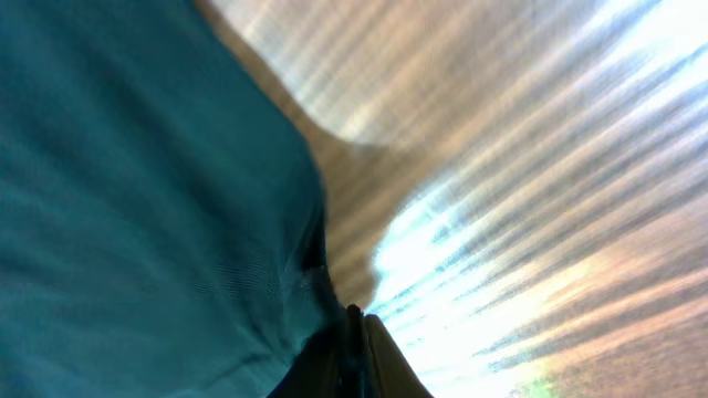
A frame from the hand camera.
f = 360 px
Tell me the distance between the camera and the fabric at (144, 199). I need it in cm. Number only.
10.5

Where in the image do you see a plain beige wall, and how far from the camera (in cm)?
not in view

